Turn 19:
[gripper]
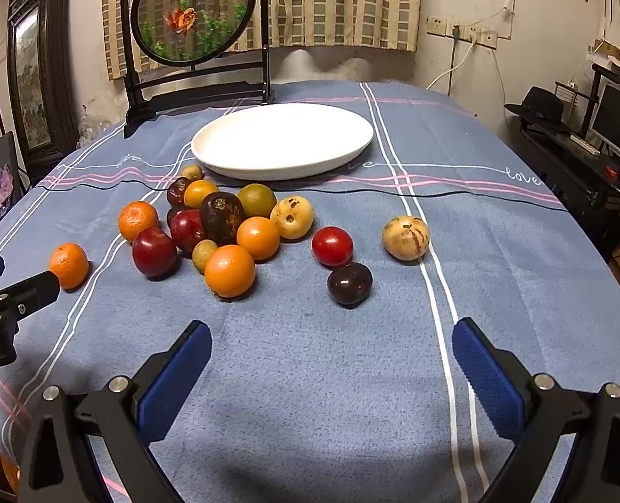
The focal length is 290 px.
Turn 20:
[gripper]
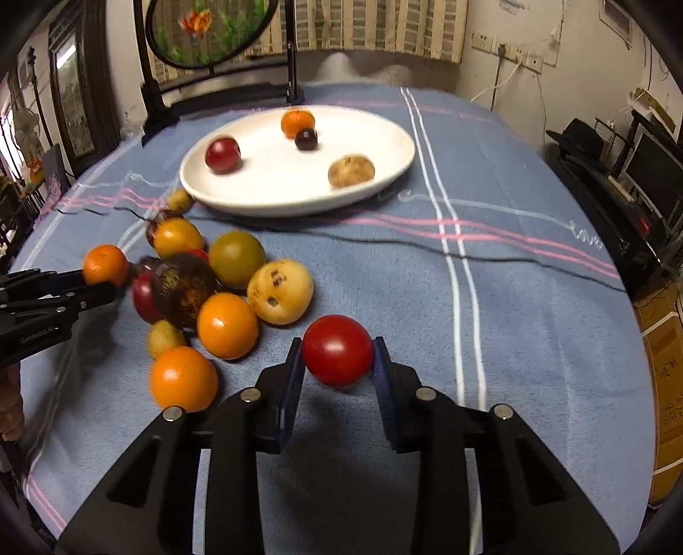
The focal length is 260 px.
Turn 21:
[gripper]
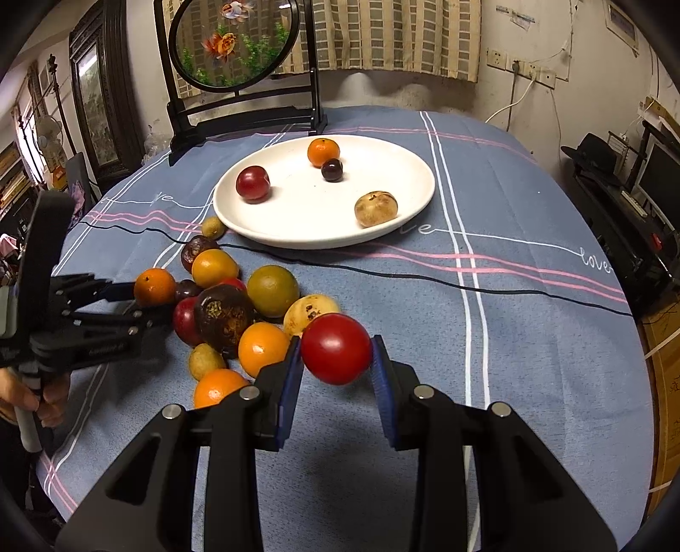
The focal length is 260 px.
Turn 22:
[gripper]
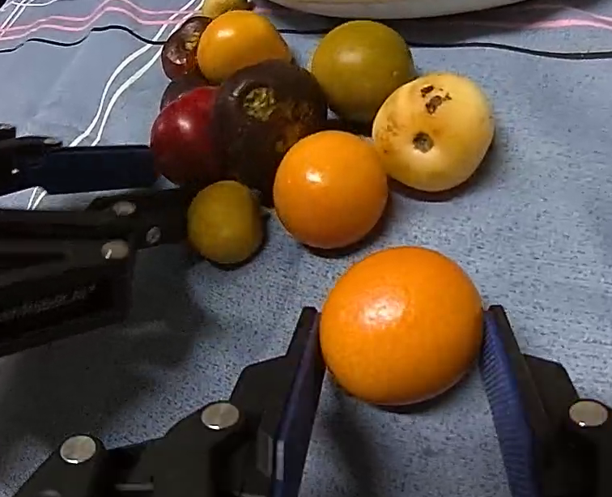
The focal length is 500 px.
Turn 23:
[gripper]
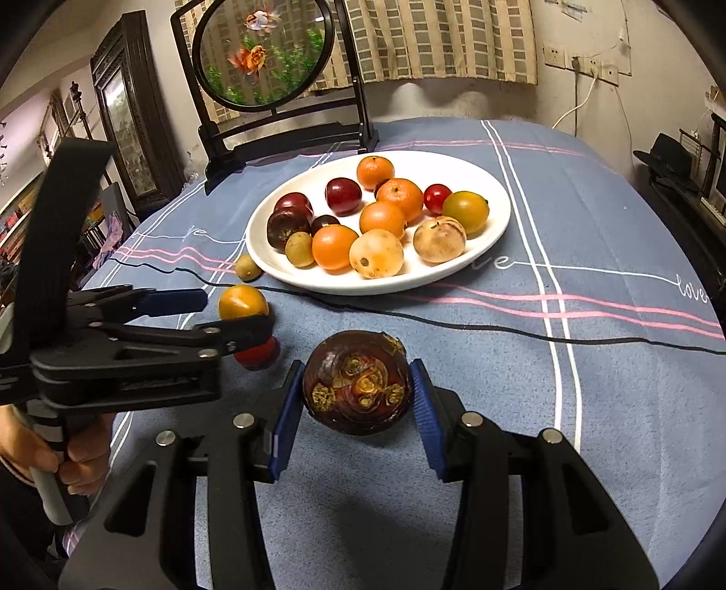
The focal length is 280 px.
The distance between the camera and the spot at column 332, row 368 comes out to 10.1 cm.
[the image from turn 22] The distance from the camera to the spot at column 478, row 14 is 19.7 cm.
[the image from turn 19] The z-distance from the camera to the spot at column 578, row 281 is 18.4 cm.
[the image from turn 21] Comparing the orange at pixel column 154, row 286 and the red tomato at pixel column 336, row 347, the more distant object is the orange.
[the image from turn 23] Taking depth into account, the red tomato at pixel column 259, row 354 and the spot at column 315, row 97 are 107.0 cm apart.
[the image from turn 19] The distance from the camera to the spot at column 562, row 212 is 26.0 cm.
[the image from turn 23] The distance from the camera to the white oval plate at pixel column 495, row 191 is 23.3 cm.
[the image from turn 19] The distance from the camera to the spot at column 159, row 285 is 21.9 cm.
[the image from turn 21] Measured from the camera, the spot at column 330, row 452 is 12.7 cm away.
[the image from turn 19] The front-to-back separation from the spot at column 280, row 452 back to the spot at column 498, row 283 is 6.9 cm.
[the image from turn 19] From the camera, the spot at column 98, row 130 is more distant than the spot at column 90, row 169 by 77.1 cm.
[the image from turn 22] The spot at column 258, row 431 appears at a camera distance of 8.1 cm.
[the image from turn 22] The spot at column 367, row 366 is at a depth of 10.3 cm.
